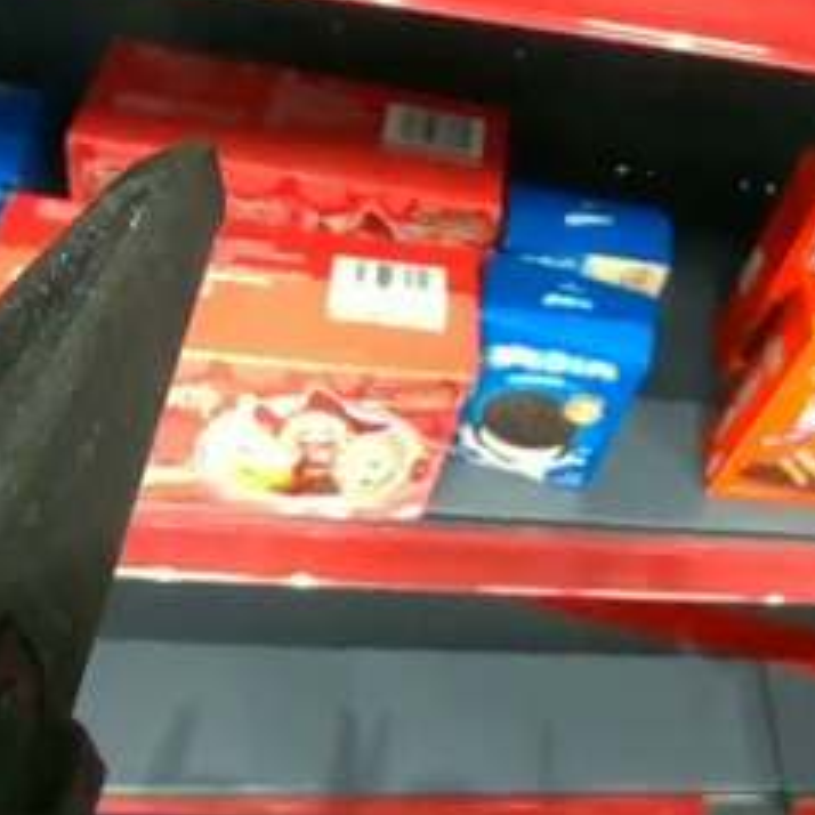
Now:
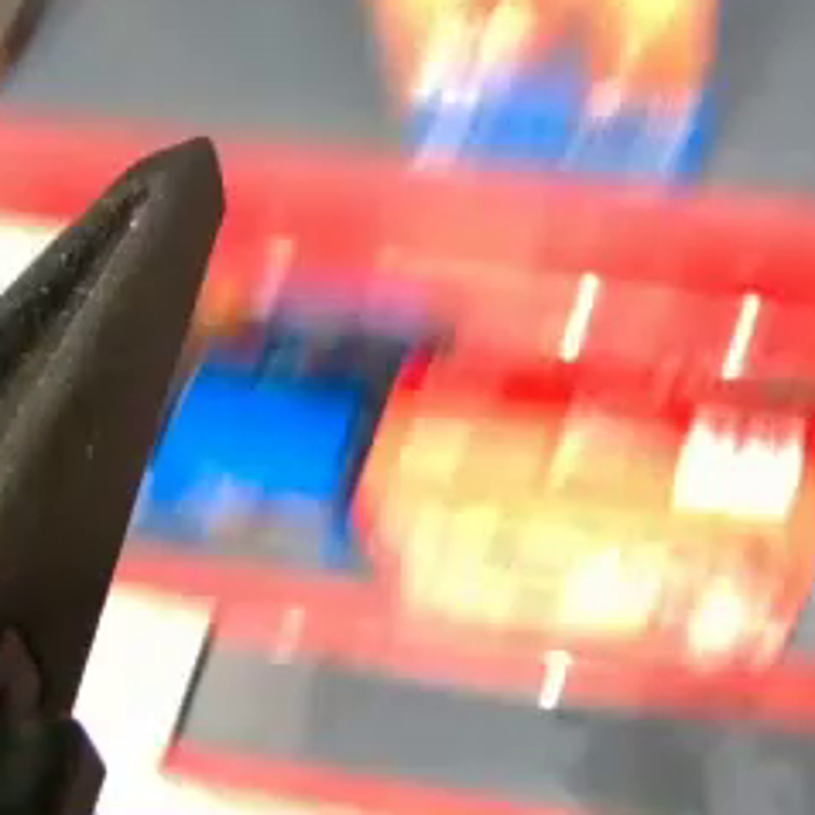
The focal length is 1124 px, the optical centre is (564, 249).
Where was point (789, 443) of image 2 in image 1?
[438, 276]
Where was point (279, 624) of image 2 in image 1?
out of view
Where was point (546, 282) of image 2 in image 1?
out of view
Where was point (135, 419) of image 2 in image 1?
on the gripper
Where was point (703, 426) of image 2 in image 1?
[351, 262]
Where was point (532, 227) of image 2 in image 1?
out of view
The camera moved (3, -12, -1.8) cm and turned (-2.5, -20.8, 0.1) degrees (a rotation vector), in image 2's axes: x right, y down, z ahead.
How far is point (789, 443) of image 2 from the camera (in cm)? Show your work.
Same point in image 1: (438, 276)
Lens distortion: small
With the camera's turn undone = (438, 276) rotated by (2.5, 20.8, -0.1) degrees = (853, 226)
Disparity in y = 226 − 443 = -217 px
Pixels from centre = 226 − 249 = -23 px
Depth = (focal length × move down − pixels from centre × move ahead) / disparity = (1124 × (-12) − (-23) × (-1.8)) / (-217) = (-13488 − 41.4) / (-217) = -13529.4 / (-217) = 62.3 cm
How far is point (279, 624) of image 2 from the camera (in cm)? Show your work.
Same point in image 1: out of view, so can't triangulate
Depth ≈ 71.2 cm
